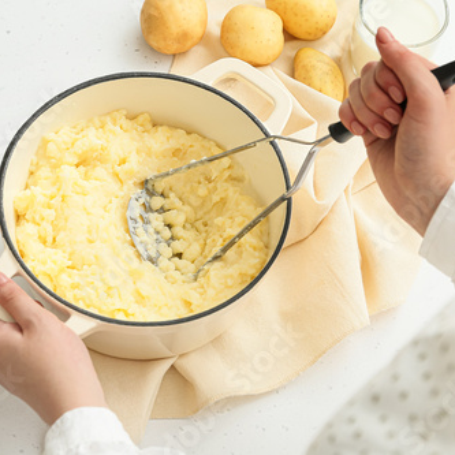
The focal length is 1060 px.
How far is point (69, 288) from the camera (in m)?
0.826
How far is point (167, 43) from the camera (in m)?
0.974
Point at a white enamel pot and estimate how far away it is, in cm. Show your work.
Pixel: (163, 111)
Endpoints: (67, 324), (234, 59)
Size in pixels = sqrt((234 - 67)^2 + (324 - 59)^2) = 313 px
Physical size ≈ 25.5 cm
Distance = focal length * physical size / size in pixels = 1060 * 25.5 / 313 = 86.4 cm
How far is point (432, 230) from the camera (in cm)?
80.0
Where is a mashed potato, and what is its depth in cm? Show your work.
Pixel: (99, 220)
Endpoints: (19, 193), (265, 256)
Size in pixels = sqrt((265 - 19)^2 + (256 - 193)^2) = 254 px
Physical size ≈ 20.8 cm
Distance = focal length * physical size / size in pixels = 1060 * 20.8 / 254 = 86.8 cm
